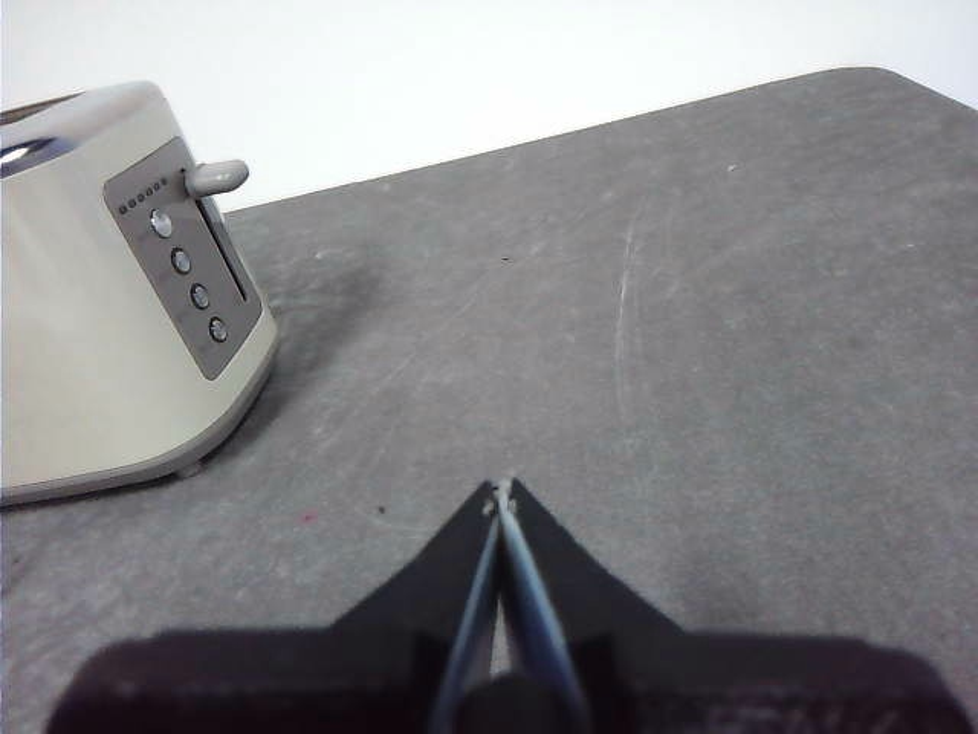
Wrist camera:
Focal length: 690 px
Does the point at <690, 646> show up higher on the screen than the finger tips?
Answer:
no
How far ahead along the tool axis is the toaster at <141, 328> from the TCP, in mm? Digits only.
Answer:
215
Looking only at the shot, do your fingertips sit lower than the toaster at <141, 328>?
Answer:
yes
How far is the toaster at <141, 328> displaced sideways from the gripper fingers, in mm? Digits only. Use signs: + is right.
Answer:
-174
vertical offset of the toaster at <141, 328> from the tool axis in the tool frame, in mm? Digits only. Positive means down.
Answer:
33
